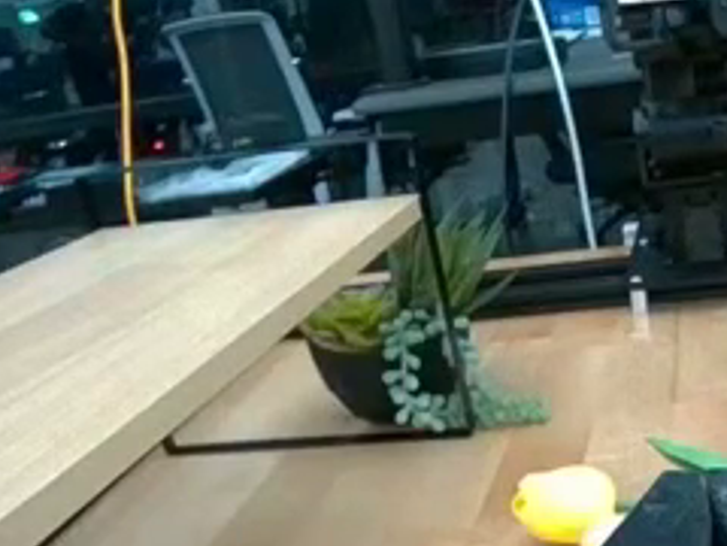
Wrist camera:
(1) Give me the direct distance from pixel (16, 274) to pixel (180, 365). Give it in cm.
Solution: 23cm.
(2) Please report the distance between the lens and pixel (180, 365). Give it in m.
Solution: 0.34m.
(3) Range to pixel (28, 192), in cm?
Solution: 229cm.
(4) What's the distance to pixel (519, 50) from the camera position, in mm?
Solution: 1118mm.
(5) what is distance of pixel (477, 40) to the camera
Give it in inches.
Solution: 49in.
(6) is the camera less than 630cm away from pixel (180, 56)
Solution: Yes.
